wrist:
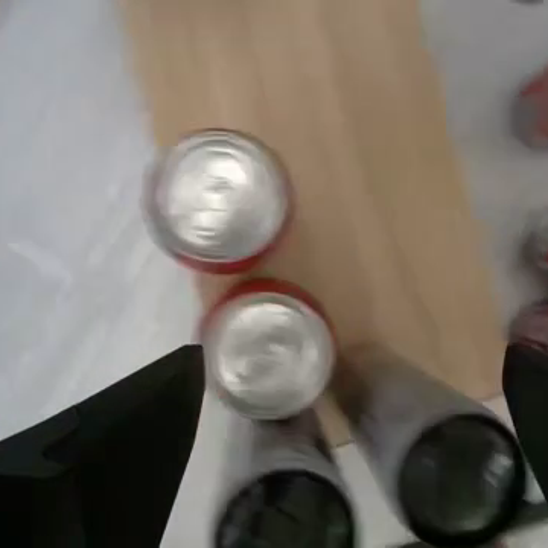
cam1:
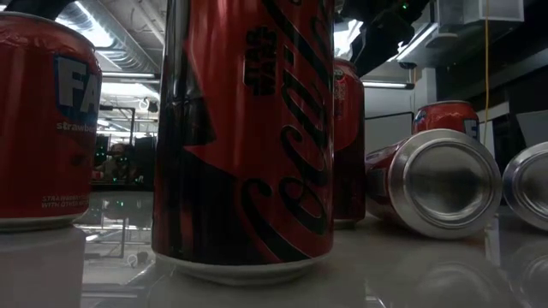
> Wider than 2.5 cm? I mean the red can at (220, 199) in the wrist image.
Yes.
